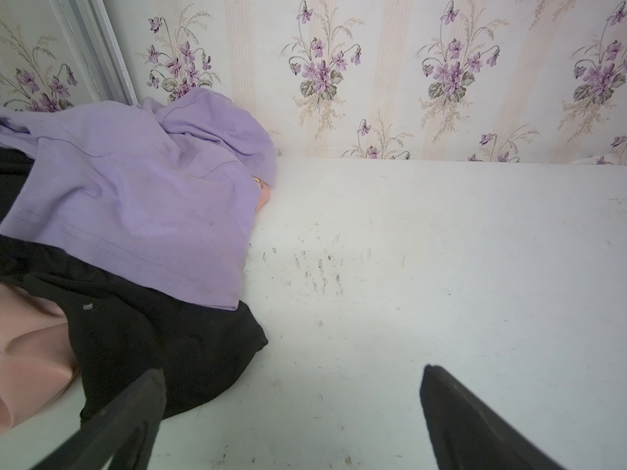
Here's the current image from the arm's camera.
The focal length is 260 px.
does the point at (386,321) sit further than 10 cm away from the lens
Yes.

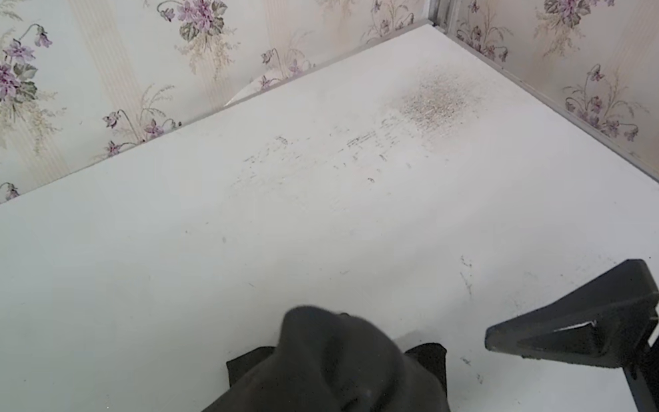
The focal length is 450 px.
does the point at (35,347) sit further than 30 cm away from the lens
Yes.

